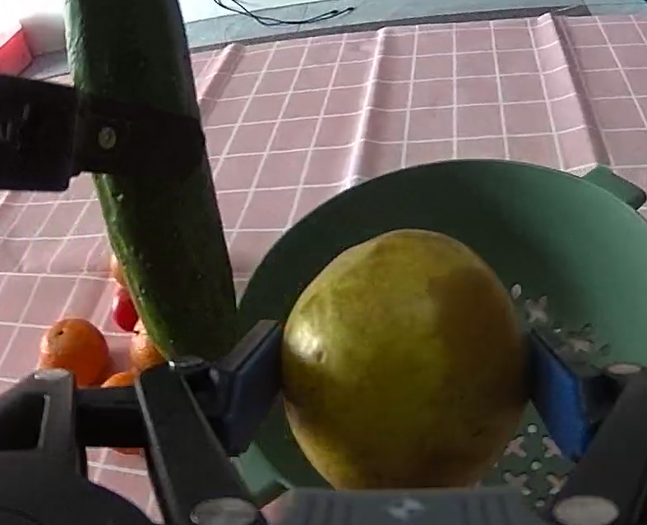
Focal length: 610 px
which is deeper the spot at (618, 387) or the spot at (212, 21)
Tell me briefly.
The spot at (212, 21) is farther.

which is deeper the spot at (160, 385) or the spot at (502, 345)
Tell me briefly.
The spot at (502, 345) is farther.

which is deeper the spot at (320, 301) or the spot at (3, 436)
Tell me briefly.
The spot at (320, 301) is farther.

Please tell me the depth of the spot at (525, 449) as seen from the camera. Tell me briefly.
0.261 m, roughly.

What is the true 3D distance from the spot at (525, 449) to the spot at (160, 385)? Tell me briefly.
I get 0.215 m.

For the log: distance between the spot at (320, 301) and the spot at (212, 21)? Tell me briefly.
approx 1.876 m

